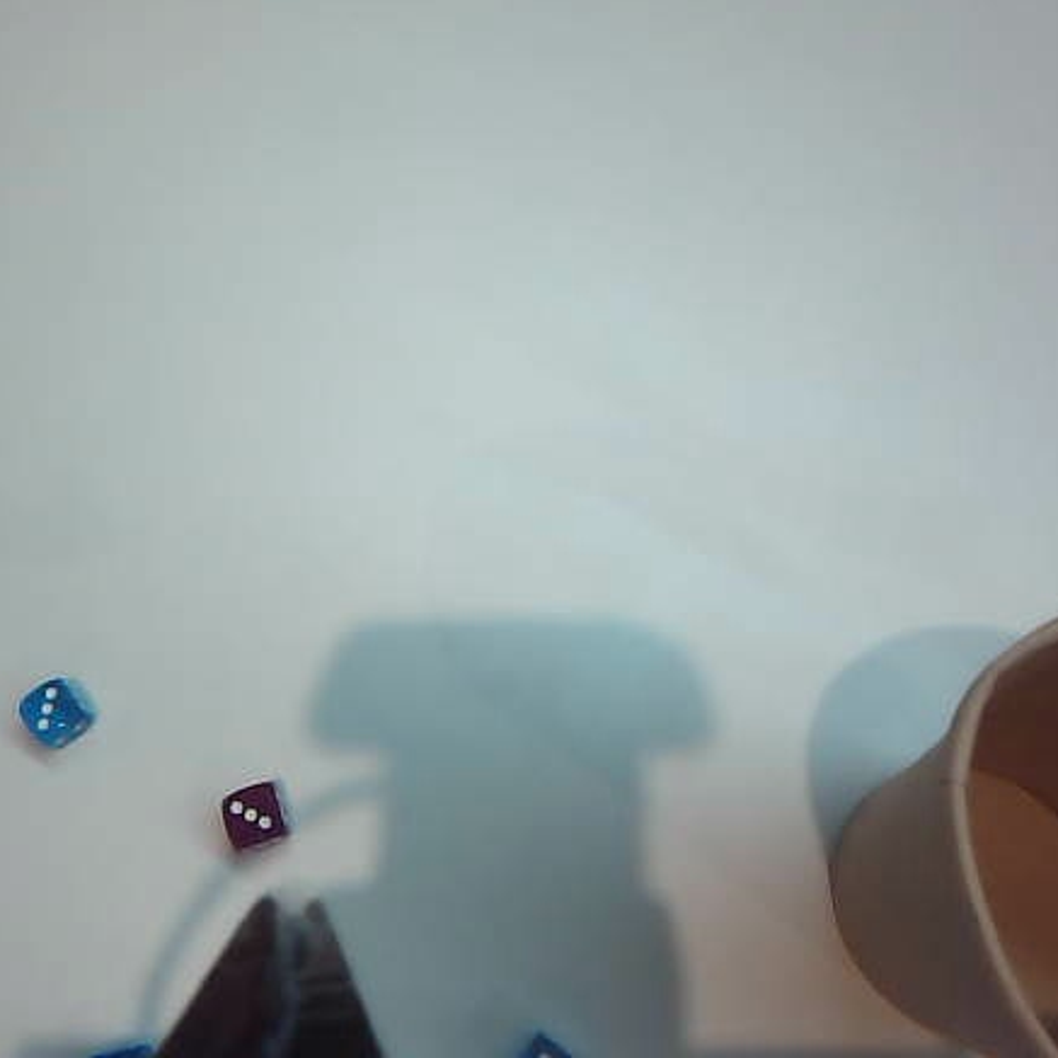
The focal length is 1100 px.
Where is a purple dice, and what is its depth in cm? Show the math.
Position in the image: (257, 809)
Edge pixels: (223, 823), (284, 808)
Apparent span = sqrt((284 - 223)^2 + (823 - 808)^2) = 63 px
Actual span ≈ 1.3 cm
Depth = focal length * actual span / apparent span = 1100 * 1.3 / 63 = 22.7 cm
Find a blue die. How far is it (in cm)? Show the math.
Position in the image: (56, 708)
Edge pixels: (29, 730), (85, 693)
Apparent span = sqrt((85 - 29)^2 + (730 - 693)^2) = 67 px
Actual span ≈ 1.4 cm
Depth = focal length * actual span / apparent span = 1100 * 1.4 / 67 = 23.0 cm
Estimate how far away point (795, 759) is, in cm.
24.3
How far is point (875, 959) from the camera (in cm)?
21.1
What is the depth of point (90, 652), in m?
0.264
